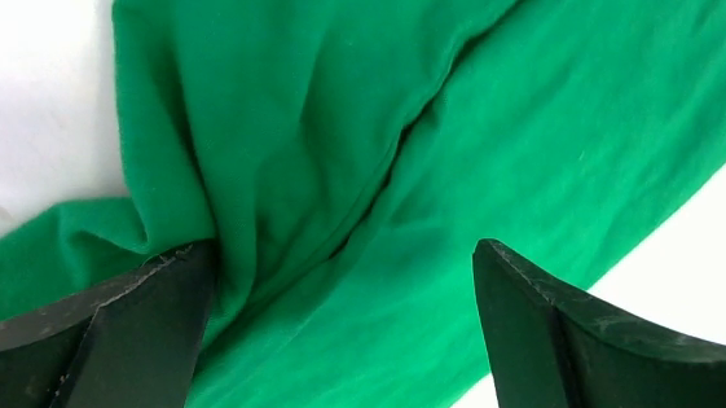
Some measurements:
[request] What's the remaining forward stroke to the green cloth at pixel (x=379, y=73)?
[reply] 2.7 cm
[request] Is the green cloth left or right of the robot hand?
[reply] right
